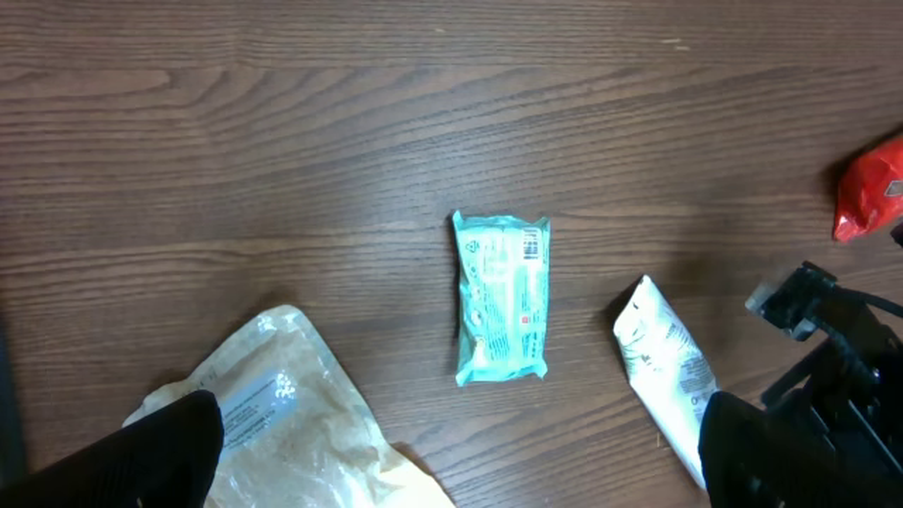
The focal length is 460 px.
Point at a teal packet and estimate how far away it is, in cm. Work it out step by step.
Location: (502, 244)
Endpoints: (500, 216), (500, 380)
Apparent size = 380 − 216 = 164 px
Actual size ≈ 12.6 cm
Distance from the camera = focal length × actual size ÷ apparent size = 460 × 12.6 ÷ 164 = 35.3 cm
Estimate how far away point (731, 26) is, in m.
0.413
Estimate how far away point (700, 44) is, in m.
0.407
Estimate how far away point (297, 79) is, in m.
0.338
